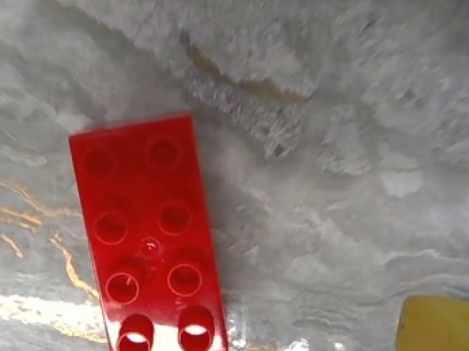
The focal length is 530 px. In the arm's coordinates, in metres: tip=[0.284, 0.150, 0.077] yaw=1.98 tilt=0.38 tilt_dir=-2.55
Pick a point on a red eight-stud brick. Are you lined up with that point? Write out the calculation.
Red eight-stud brick: at (146, 238)
Where the gripper would land: (188, 252)
Gap right in the image ≈ -0.011 m
Gap up in the image ≈ 0.004 m
Image right, in the arm's axes = (cos(yaw), sin(yaw)) = (cos(1.98), sin(1.98)) = (-0.398, 0.917)
Image up, in the arm's axes = (-sin(yaw), cos(yaw)) = (-0.917, -0.398)
Move = gap right · image right + gap up · image up = -0.011 · (-0.398, 0.917) + 0.004 · (-0.917, -0.398) = (0.001, -0.012) m
New position = tip + move = (0.284, 0.150) + (0.001, -0.012) = (0.285, 0.138) m
Length of the move = √(0.001² + (-0.012)²) = 0.012 m
Lined up (within 0.02 m)? 0.012 < 0.02, so yes
